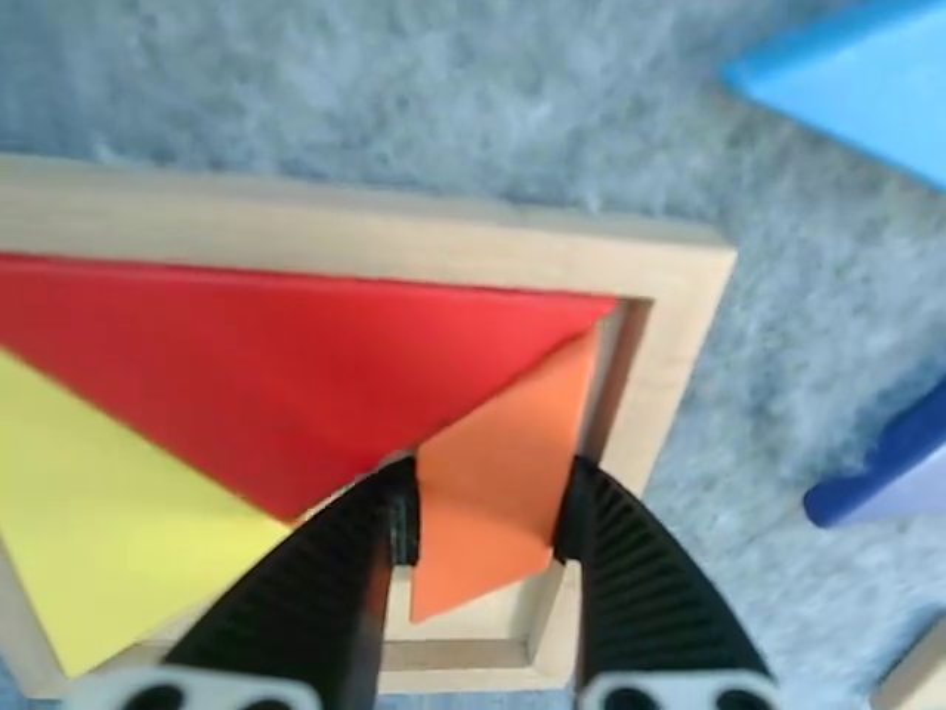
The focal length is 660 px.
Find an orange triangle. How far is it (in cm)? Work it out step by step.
Pixel: (497, 468)
Edges: (417, 457), (564, 489)
Apparent span = sqrt((564 - 417)**2 + (489 - 457)**2) = 150 px
True span ~ 2.6 cm
Depth = focal length * true span / apparent span = 660 * 2.6 / 150 = 11.4 cm
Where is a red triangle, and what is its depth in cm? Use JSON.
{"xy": [280, 364], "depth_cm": 9.5}
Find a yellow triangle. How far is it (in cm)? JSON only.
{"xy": [105, 518], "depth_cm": 11.2}
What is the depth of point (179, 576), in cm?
12.3
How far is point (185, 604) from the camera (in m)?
0.128
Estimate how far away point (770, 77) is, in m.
0.074
